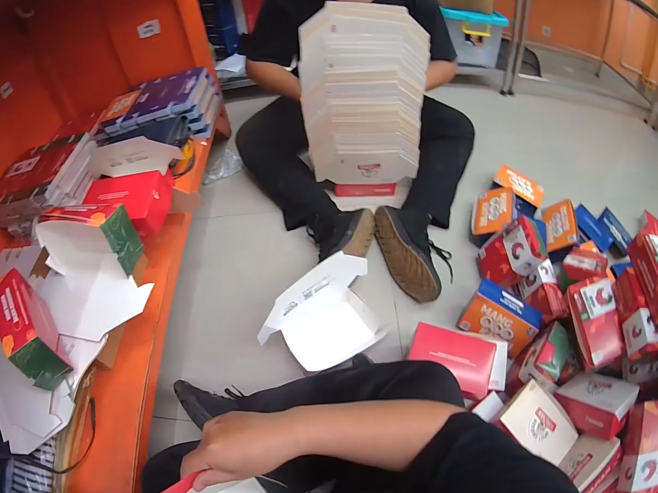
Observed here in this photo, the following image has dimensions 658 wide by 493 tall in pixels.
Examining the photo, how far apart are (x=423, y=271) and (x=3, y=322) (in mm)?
792

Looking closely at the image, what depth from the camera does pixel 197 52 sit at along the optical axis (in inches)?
36.72

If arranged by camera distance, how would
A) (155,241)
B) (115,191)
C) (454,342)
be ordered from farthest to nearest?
1. (155,241)
2. (454,342)
3. (115,191)

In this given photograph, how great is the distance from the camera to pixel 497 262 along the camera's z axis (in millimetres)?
757

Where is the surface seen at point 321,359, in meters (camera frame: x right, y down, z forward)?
(-0.011, 0.229, 0.663)

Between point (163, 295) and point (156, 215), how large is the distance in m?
0.160

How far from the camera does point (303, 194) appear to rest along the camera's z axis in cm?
90.5

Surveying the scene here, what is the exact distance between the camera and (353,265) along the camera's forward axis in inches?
28.47

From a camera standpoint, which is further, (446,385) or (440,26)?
(440,26)

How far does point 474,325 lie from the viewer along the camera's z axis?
705mm

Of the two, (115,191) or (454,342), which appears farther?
(454,342)

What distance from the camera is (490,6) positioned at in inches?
42.74

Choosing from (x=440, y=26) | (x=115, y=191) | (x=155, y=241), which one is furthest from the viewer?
(x=440, y=26)

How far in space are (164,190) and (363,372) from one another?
0.478 meters

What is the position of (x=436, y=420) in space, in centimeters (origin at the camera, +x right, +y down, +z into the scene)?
(12.0, 17.9, 31.2)

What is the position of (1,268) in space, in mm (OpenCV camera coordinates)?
(-861, 52, 583)

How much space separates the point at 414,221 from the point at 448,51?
51.7 cm

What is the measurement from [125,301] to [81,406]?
0.242 metres

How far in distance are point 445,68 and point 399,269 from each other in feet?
1.945

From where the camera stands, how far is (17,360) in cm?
28.2

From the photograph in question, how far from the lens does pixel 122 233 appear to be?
469 millimetres

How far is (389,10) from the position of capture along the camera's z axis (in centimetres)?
57.6
